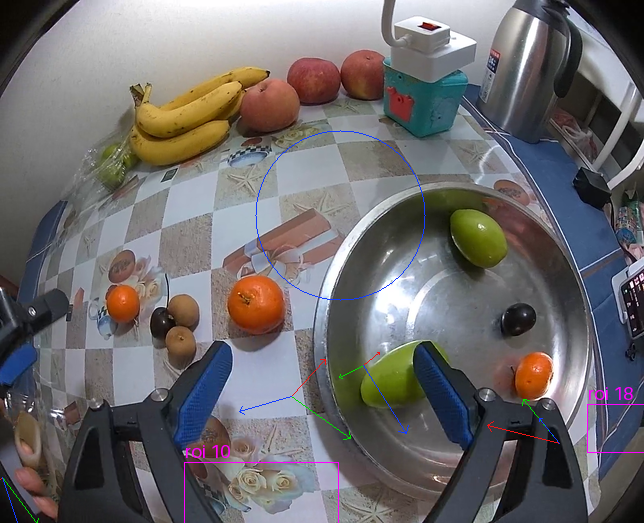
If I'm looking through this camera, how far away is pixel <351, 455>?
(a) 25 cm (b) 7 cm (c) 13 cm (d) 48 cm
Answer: (c) 13 cm
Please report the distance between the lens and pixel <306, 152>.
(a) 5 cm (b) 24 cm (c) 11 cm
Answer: (b) 24 cm
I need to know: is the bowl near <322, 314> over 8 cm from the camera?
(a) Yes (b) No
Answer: (a) Yes
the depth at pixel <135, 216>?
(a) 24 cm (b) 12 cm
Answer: (a) 24 cm
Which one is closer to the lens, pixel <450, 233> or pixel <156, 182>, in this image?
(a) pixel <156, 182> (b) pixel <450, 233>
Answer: (b) pixel <450, 233>
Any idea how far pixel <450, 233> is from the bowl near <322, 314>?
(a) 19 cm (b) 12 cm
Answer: (b) 12 cm
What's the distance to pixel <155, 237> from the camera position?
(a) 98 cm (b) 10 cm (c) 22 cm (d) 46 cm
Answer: (c) 22 cm
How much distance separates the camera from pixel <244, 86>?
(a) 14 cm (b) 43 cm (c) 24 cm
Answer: (c) 24 cm
